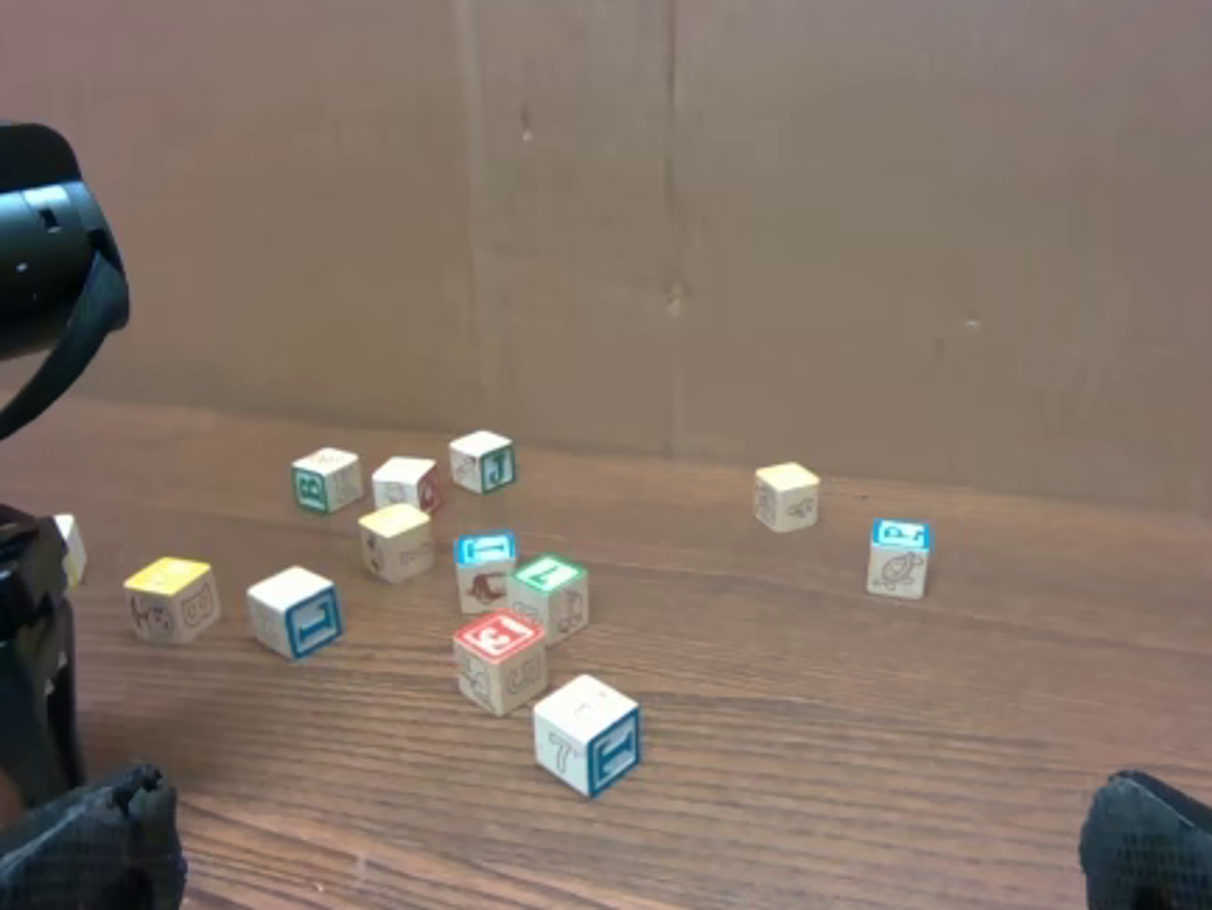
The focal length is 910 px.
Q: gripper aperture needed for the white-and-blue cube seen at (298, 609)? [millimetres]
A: The white-and-blue cube seen at (298, 609): about 43 mm.
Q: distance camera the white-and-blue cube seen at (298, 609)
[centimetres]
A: Its depth is about 43.2 cm.
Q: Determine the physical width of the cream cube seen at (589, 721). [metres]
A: 0.042 m, roughly.
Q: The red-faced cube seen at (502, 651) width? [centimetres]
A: Around 4.2 cm across.
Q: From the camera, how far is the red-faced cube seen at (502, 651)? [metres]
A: Roughly 0.394 m.
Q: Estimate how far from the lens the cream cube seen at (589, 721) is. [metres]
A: Approximately 0.351 m.
